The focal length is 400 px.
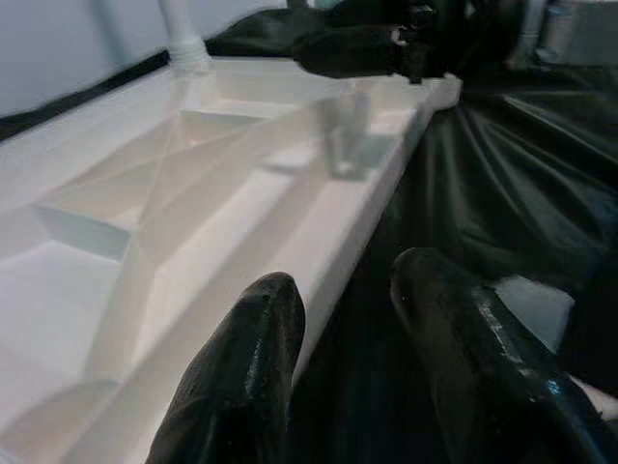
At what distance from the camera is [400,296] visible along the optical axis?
9.6 cm

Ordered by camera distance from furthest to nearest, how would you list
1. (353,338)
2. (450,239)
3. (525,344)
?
(450,239) → (353,338) → (525,344)

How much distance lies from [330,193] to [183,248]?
0.318 feet

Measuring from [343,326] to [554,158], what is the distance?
213mm

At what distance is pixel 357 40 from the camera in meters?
0.204

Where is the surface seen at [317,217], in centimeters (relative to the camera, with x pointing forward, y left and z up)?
(23.7, -0.3, 0.8)

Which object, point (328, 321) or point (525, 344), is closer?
point (525, 344)

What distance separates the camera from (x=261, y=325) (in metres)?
0.071

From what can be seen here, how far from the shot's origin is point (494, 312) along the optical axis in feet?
0.219

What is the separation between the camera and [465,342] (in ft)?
0.212

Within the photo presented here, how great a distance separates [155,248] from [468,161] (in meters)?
0.227

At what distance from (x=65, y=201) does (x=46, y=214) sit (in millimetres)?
14

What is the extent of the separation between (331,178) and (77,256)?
165mm

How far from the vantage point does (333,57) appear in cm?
21.5

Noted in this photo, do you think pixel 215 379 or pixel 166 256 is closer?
pixel 215 379

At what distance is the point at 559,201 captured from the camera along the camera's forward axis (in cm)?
25.5

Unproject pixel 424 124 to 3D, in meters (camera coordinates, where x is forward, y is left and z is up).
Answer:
(0.326, -0.093, 0.088)

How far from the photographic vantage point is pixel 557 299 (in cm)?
20.3

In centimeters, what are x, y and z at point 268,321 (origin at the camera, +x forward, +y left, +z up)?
(7.3, 0.8, -1.7)

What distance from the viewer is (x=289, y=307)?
0.086 metres

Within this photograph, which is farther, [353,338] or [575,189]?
[575,189]

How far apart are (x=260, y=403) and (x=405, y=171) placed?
25.2 centimetres

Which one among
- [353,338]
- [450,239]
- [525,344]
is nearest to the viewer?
[525,344]
